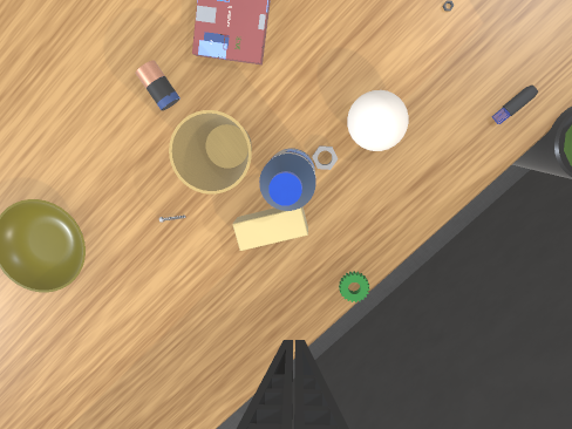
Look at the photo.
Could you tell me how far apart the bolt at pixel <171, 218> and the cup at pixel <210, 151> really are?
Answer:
95 mm.
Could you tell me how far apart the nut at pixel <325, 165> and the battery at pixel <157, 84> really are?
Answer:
208 mm.
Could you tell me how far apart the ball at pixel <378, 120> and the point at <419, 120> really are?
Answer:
85 mm.
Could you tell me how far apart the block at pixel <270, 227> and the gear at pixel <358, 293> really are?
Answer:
139 mm.
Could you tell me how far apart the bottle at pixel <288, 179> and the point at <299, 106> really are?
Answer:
160 mm.
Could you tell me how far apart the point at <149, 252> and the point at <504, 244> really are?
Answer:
904 mm.
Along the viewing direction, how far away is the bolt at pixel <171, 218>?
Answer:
610 mm.
